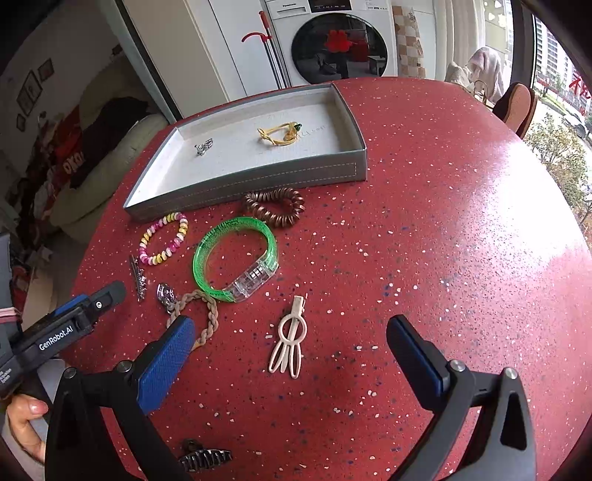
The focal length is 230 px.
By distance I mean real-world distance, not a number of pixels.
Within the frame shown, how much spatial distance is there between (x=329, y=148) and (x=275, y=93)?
167 millimetres

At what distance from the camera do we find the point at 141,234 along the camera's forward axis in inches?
9.91

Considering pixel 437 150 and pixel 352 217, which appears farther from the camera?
pixel 437 150

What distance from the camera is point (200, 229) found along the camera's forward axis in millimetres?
224

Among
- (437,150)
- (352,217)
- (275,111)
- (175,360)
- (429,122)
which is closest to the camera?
(175,360)

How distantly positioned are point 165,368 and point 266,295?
103 mm

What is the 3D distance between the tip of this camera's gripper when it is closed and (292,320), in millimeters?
24

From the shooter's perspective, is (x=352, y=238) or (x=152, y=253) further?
(x=152, y=253)

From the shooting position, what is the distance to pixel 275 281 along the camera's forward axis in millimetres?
174

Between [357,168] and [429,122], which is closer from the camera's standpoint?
[357,168]

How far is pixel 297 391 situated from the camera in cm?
12.9

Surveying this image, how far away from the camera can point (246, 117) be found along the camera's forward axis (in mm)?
337

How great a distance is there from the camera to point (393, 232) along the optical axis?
6.72 inches

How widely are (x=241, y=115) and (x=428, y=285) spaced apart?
14.57 inches

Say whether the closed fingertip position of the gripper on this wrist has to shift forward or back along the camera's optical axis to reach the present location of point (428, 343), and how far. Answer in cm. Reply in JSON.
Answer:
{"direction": "back", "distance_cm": 5.3}

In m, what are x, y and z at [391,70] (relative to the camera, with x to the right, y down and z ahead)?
(0.548, -0.981, 0.841)

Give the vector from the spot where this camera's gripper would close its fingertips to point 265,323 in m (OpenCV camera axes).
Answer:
(-0.019, 0.014, 0.029)

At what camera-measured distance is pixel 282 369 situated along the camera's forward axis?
13.8 cm

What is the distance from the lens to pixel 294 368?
0.451ft

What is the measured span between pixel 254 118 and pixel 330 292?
0.32 metres

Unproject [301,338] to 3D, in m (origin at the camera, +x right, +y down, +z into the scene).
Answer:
(0.008, 0.056, 0.142)

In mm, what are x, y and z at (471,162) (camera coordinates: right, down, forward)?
(214, -107, 188)

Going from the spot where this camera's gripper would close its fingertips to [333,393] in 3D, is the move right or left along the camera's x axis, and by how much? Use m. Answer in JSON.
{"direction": "right", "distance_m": 0.027}

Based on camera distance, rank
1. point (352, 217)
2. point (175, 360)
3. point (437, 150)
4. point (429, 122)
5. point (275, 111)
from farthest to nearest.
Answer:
point (275, 111) > point (429, 122) > point (437, 150) > point (352, 217) > point (175, 360)

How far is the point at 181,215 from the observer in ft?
0.77

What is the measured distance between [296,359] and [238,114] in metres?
0.37

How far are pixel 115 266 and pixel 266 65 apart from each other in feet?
4.05
